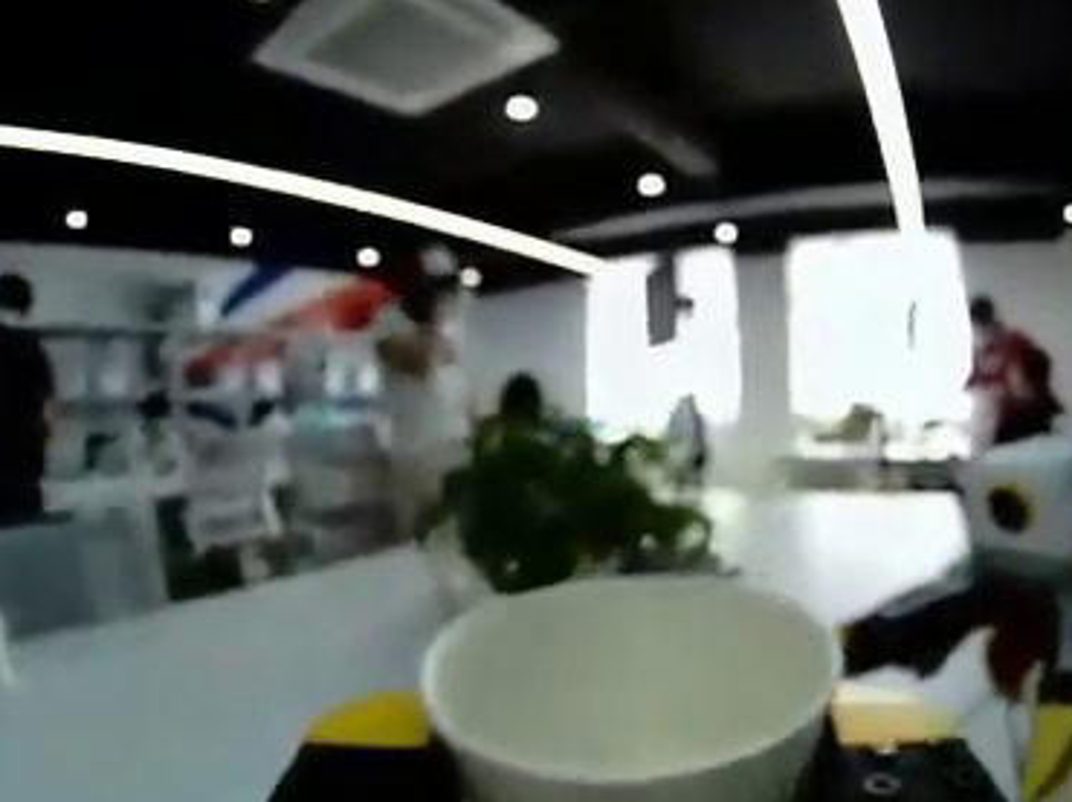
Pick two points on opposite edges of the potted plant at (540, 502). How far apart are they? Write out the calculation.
Real size ≈ 33.2 cm
Edge pixels: (431, 514), (676, 488)
Apparent size = √((676 − 431)² + (514 − 488)²) = 246 px
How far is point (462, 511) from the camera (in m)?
0.78
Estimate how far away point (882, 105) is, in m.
2.50
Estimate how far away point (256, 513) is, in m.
2.54
